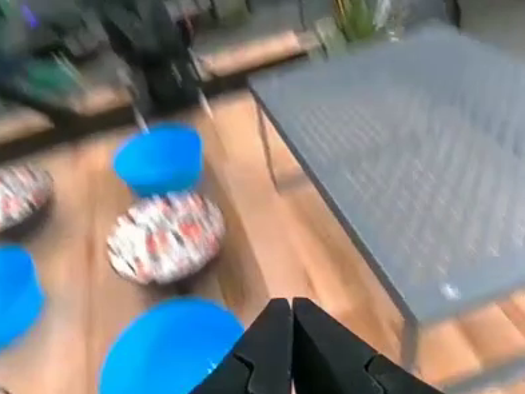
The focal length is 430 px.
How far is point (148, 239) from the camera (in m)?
0.469
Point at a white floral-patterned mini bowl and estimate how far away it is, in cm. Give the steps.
Position in the image: (166, 238)
Endpoints: (108, 253), (223, 224)
Span in pixels = √((223 − 108)² + (253 − 224)²) = 119 px
Real span ≈ 11.9 cm
Depth = focal length × real span / span in pixels = 430 × 11.9 / 119 = 43.0 cm
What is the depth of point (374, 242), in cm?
26.0
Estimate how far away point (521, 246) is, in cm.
23.8
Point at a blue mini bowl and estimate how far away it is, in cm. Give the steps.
Position in the image: (159, 155)
Endpoints: (113, 166), (201, 153)
Span in pixels = √((201 − 113)² + (166 − 153)²) = 89 px
Real span ≈ 11.4 cm
Depth = focal length × real span / span in pixels = 430 × 11.4 / 89 = 55.1 cm
